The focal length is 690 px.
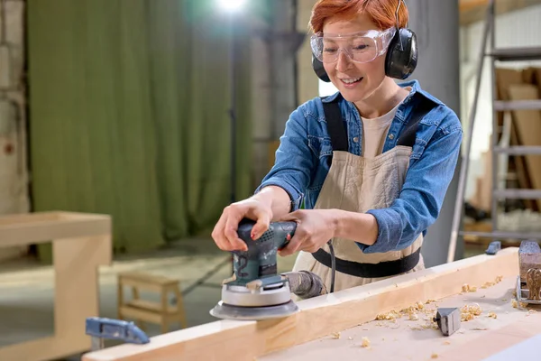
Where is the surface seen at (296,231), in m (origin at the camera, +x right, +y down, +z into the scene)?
(0.05, 0.10, 1.40)

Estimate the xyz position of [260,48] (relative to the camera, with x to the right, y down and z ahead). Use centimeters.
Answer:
(-14, -173, 905)

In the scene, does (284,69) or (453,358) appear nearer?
(453,358)

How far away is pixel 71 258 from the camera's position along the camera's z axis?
4.14m

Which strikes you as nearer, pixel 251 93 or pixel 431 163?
pixel 431 163

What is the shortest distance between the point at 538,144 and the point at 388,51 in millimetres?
4921

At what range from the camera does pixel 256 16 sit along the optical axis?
8836 millimetres

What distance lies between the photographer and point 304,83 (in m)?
7.65

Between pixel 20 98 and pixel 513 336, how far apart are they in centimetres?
646

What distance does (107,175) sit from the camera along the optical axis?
7480 millimetres

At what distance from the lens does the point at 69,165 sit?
7.14 meters

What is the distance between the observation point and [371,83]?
171 centimetres

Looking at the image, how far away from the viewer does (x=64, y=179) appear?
23.4 ft

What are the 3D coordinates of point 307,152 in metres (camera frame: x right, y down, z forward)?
(0.10, -0.07, 1.82)

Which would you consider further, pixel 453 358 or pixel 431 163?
pixel 431 163

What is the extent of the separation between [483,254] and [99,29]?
238 inches

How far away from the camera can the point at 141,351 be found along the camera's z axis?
108cm

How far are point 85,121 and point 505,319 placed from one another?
6237mm

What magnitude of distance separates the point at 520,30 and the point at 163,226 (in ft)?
17.7

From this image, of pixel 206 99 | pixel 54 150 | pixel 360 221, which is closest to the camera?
pixel 360 221

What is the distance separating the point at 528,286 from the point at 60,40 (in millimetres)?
6183

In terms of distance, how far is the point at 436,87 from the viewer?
10.4 feet

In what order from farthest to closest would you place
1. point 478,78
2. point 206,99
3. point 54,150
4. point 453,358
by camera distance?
point 206,99 > point 54,150 > point 478,78 > point 453,358
